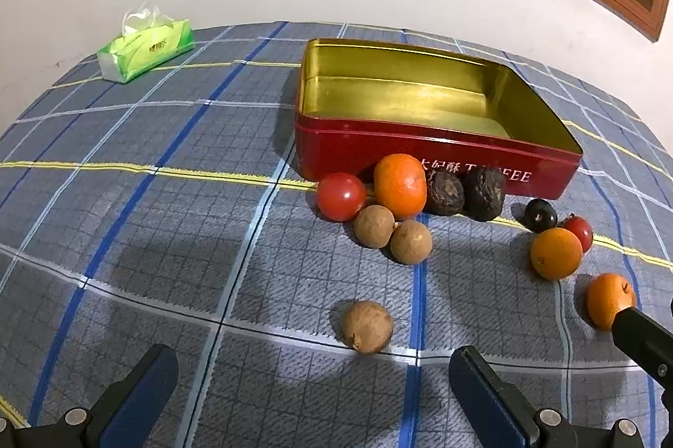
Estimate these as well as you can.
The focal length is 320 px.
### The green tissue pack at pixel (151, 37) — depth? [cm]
34.6 centimetres, roughly.

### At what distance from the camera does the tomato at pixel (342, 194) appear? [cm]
18.9 centimetres.

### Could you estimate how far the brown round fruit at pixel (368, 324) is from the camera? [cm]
The depth is 14.5 centimetres.

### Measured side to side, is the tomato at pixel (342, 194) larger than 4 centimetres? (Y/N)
N

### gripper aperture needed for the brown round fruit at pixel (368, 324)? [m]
Best guess: 0.024 metres.

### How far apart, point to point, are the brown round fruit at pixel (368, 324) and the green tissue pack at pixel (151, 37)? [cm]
They're about 47.3 centimetres apart.

